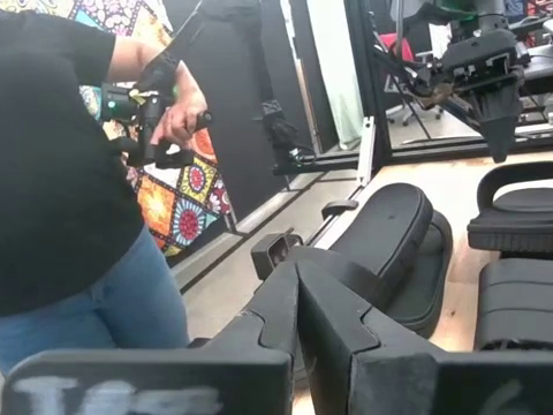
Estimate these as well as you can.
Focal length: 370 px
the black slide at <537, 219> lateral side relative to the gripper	Right.
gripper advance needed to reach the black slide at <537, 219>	24.9 centimetres.
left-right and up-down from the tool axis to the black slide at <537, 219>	Right 26.6 centimetres, down 8.3 centimetres.
